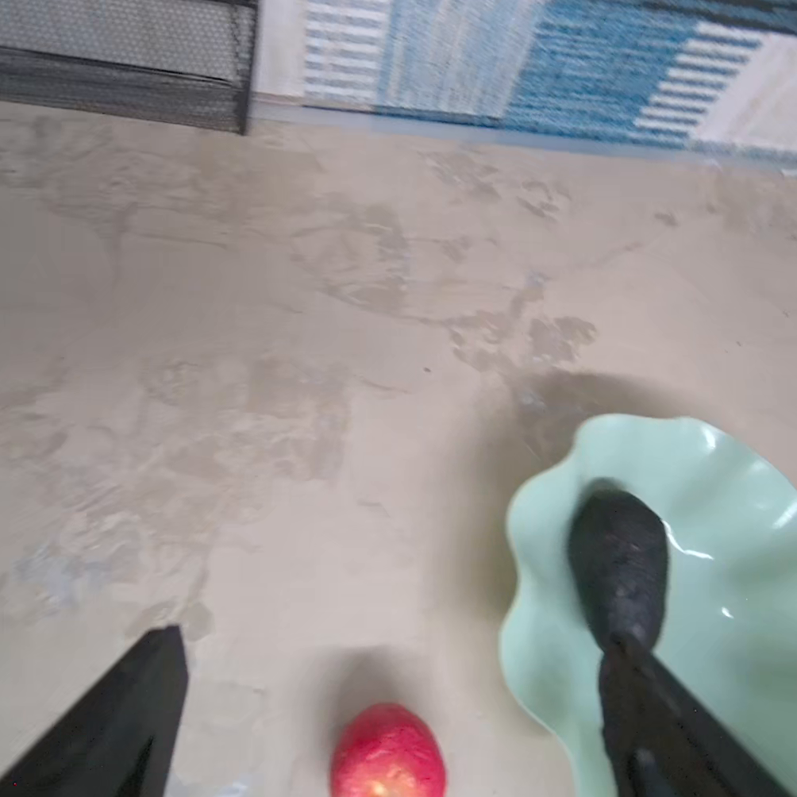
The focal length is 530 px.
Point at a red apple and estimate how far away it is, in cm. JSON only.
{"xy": [387, 761], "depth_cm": 25.7}
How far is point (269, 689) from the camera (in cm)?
30.6
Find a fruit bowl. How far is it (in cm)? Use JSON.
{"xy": [763, 642], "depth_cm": 34.2}
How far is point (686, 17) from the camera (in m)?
0.459
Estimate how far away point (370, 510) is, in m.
0.355
